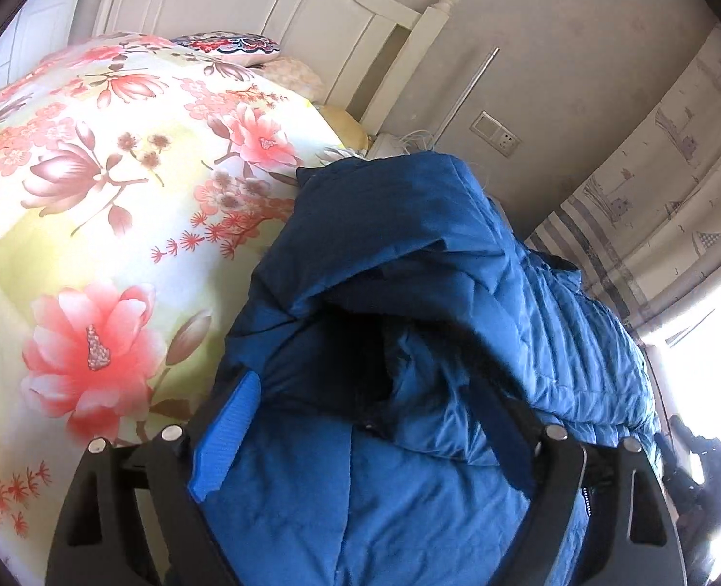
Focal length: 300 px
What's the as-the-crow-flies distance from the spot at pixel (617, 310) to the wall socket seen at (494, 133)? Give it in millimetres. Answer: 667 mm
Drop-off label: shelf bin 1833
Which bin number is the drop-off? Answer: The drop-off is shelf bin 1833.
Distance between the spot at pixel (510, 135) and the spot at pixel (277, 395) please
Give it in millimetres. Answer: Best guess: 1047 mm.
Which is closest to the camera between the spot at pixel (610, 289) and the spot at pixel (510, 135)? Answer: The spot at pixel (610, 289) is in front.
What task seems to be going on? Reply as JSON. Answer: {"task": "handling or folding a blue padded jacket"}
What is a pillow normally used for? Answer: Resting the head on
Along the viewing direction, how far away is the wall socket seen at (494, 133)? Give it in millimetres. Answer: About 818 mm.
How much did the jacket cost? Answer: Can't tell from the photo
